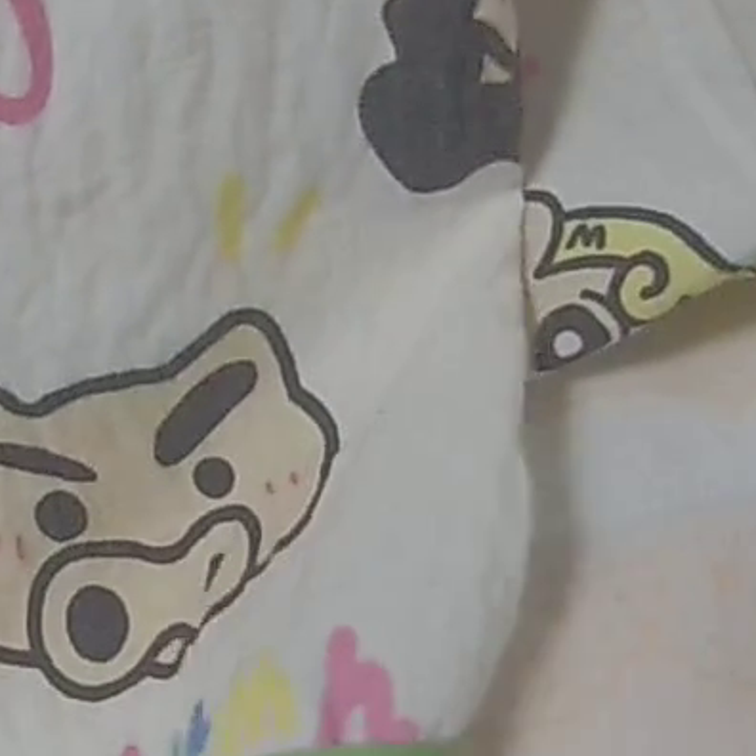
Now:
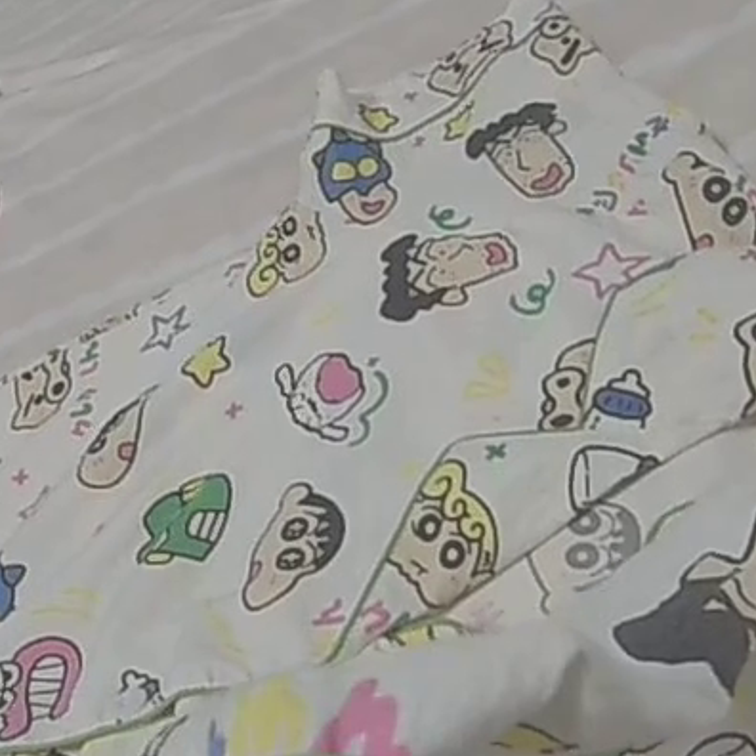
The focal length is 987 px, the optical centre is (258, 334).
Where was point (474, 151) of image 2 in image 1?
out of view
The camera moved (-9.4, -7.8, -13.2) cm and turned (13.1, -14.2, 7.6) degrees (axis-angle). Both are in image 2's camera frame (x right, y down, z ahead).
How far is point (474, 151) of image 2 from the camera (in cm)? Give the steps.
In image 1: out of view, so can't triangulate
Depth ≈ 43.5 cm
